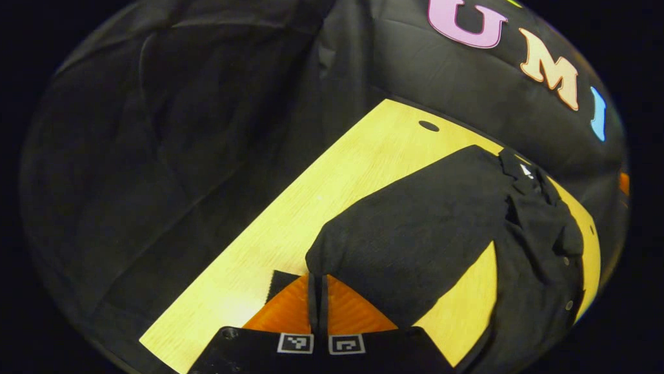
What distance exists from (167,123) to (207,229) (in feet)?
0.88

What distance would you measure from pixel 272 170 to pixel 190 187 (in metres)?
0.34

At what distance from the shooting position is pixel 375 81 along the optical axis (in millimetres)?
674

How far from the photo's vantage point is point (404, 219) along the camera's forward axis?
18.4 cm

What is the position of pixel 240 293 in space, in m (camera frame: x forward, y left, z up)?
(0.113, 0.062, -0.083)

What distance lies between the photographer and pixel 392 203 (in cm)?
20.1

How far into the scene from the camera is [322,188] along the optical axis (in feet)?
0.68

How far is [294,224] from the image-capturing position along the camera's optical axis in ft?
0.55

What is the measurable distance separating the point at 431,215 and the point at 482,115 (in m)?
0.66

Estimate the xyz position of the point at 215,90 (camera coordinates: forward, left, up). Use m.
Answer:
(0.276, 0.198, 0.194)

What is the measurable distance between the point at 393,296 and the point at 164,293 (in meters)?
0.44

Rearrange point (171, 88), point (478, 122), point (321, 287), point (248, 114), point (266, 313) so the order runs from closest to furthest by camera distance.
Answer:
point (266, 313)
point (321, 287)
point (171, 88)
point (248, 114)
point (478, 122)

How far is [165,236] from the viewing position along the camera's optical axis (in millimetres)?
262

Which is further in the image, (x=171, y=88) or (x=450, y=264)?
(x=171, y=88)

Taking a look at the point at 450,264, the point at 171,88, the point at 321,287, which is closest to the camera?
the point at 321,287

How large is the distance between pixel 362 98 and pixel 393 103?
0.876 feet

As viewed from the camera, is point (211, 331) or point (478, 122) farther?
point (478, 122)

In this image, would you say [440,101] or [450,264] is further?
[440,101]

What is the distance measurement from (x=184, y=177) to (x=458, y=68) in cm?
84.4

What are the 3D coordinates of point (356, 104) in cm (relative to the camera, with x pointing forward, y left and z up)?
(79.0, -10.6, 38.9)

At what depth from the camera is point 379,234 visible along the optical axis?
168 millimetres

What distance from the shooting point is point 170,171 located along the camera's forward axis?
252mm

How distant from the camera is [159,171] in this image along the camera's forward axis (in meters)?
0.23
